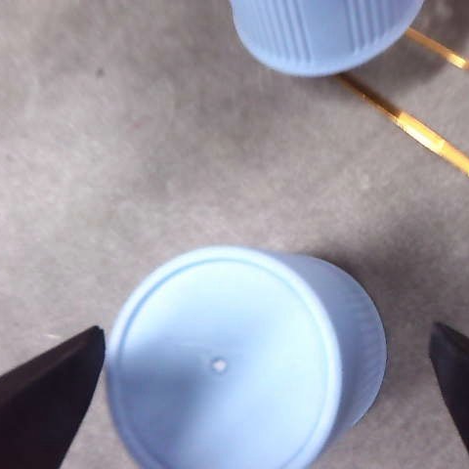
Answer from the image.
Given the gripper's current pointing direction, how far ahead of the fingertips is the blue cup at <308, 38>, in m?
0.058
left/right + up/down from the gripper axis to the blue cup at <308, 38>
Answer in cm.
right: 1.3 and up: 7.9
